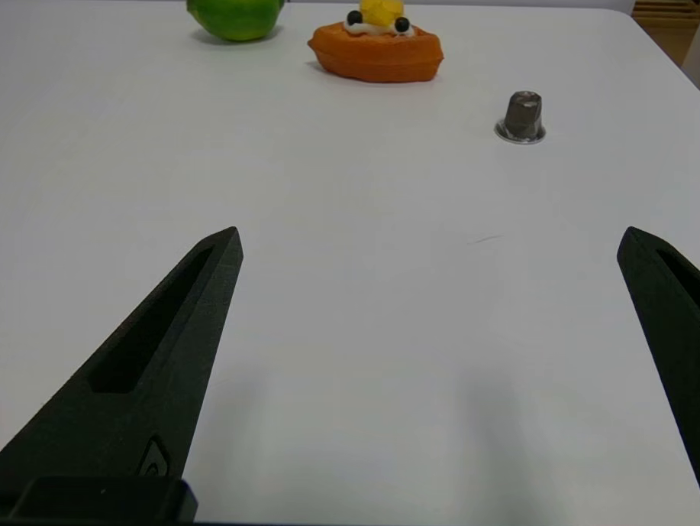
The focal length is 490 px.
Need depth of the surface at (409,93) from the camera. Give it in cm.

41.6 centimetres.

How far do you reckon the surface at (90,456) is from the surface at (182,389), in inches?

1.0 inches.

